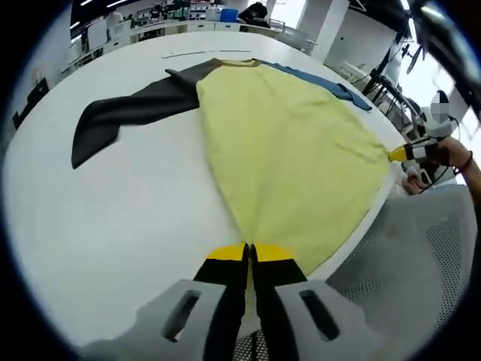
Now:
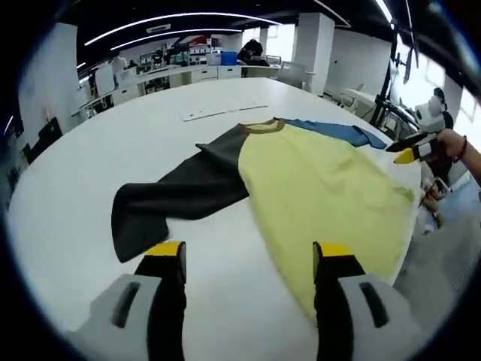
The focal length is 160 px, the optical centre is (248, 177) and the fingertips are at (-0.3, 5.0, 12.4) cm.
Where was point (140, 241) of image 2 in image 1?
[93, 145]
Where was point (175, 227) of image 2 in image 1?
[124, 131]
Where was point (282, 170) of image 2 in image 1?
[243, 92]
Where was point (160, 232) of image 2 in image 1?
[111, 136]
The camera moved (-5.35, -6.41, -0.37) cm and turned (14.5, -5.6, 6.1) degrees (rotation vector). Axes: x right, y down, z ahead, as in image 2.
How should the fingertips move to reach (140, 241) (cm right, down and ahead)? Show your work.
Match in image 1: (93, 145)
Lens distortion: too large to triangulate
Depth by eye ≈ 15.7 cm
Right of the camera ≈ -13.6 cm
Down from the camera ≈ 8.0 cm
Offset = (right, down, depth) - fingertips = (-13.6, 8.0, 15.7) - (-0.3, 5.0, 12.4) = (-13.3, 3.0, 3.3) cm
Between the fingers? no
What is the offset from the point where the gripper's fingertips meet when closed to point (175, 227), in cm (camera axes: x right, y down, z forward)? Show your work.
Match in image 1: (124, 131)
Lens distortion: too large to triangulate
Depth by eye ≈ 18.1 cm
Right of the camera ≈ -9.2 cm
Down from the camera ≈ 6.3 cm
Offset = (right, down, depth) - fingertips = (-9.2, 6.3, 18.1) - (-0.3, 5.0, 12.4) = (-8.9, 1.3, 5.7) cm
Between the fingers? no
